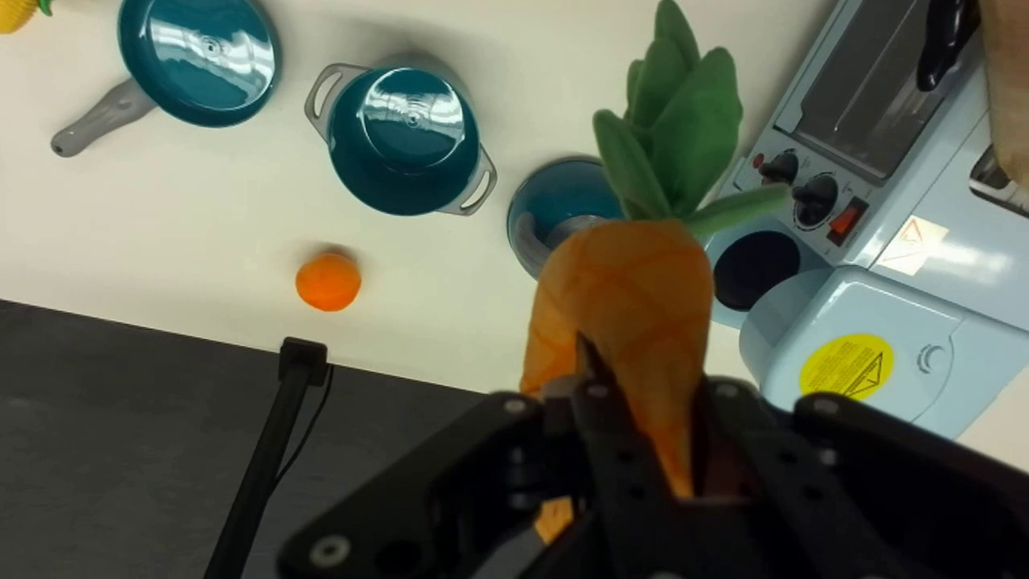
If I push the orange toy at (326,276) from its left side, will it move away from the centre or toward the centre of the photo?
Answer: toward the centre
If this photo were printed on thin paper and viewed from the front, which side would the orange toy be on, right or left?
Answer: left
